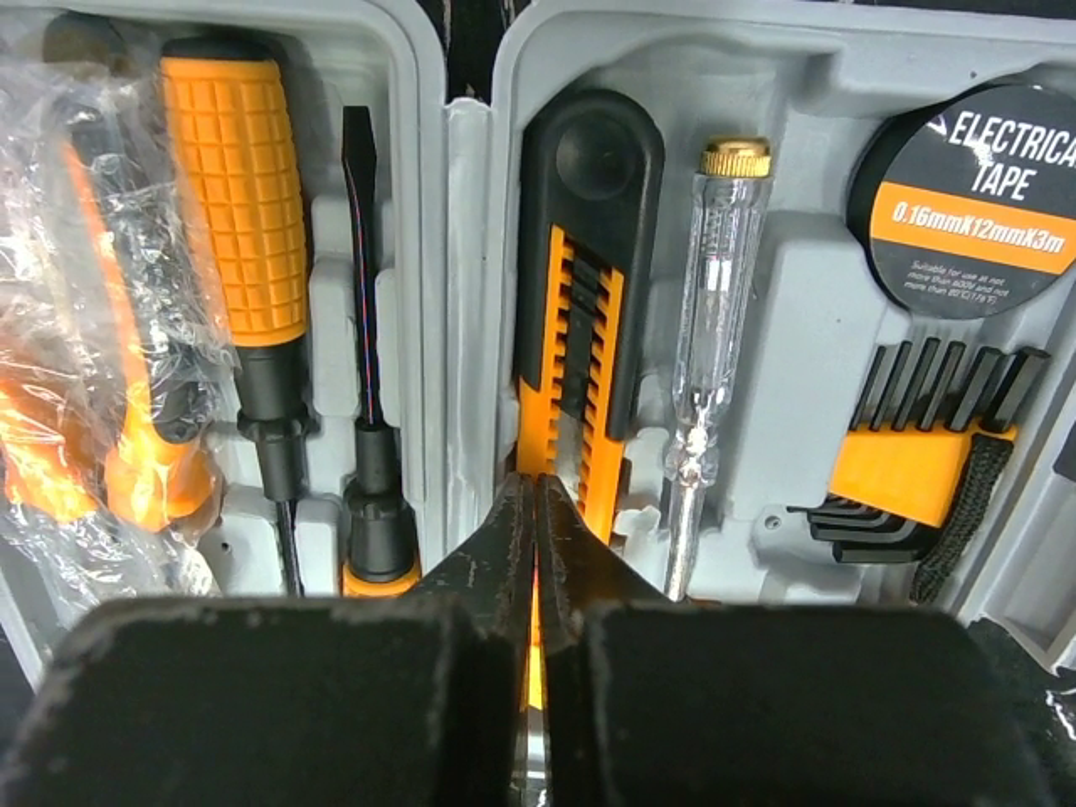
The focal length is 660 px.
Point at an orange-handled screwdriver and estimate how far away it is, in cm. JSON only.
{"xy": [229, 125], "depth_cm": 11.7}
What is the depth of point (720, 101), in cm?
13.0
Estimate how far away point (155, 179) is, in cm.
12.0
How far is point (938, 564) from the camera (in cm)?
16.5
